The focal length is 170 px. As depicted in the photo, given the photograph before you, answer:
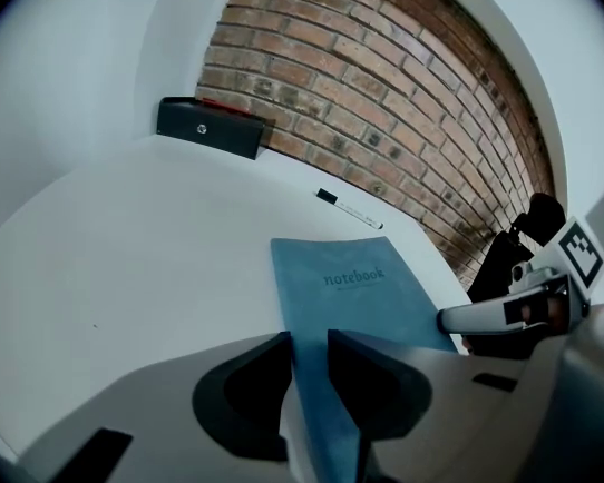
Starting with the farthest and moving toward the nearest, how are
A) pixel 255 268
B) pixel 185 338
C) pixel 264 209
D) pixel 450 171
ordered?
pixel 450 171
pixel 264 209
pixel 255 268
pixel 185 338

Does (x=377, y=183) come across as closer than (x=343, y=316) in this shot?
No

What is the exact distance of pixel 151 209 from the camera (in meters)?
0.139

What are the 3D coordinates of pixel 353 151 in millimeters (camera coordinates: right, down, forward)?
(146, -259, 443)

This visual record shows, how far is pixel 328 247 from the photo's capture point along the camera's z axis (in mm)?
160

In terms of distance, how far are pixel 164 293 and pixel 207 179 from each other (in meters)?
0.176

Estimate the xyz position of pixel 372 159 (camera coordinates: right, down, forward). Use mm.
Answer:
(207, -245, 453)

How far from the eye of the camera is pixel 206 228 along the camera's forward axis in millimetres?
153

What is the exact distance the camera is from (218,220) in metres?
0.167

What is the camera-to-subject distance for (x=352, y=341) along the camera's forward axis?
76mm

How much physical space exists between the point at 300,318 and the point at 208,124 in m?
0.381

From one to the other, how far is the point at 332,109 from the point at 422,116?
0.264 meters

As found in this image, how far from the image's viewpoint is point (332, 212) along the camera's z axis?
11.38 inches

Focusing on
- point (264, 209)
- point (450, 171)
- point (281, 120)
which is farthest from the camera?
point (450, 171)

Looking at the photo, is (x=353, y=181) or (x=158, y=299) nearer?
(x=158, y=299)

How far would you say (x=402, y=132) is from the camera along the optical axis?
0.396 m

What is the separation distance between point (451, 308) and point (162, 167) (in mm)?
385

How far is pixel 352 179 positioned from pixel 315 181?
18.0 cm

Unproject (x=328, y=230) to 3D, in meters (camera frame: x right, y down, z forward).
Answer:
(0.037, -0.015, 0.237)

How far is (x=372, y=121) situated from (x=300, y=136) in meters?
0.202

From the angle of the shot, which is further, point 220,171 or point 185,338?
point 220,171

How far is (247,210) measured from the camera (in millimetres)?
198

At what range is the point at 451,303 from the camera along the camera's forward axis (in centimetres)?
24.2
